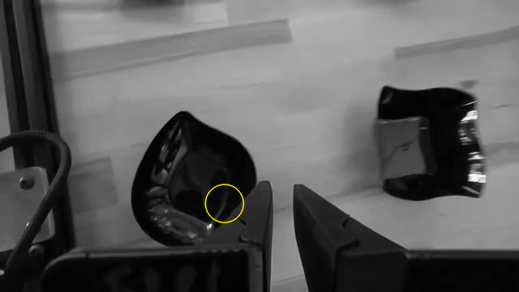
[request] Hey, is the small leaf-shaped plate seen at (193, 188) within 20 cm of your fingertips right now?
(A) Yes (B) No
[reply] A
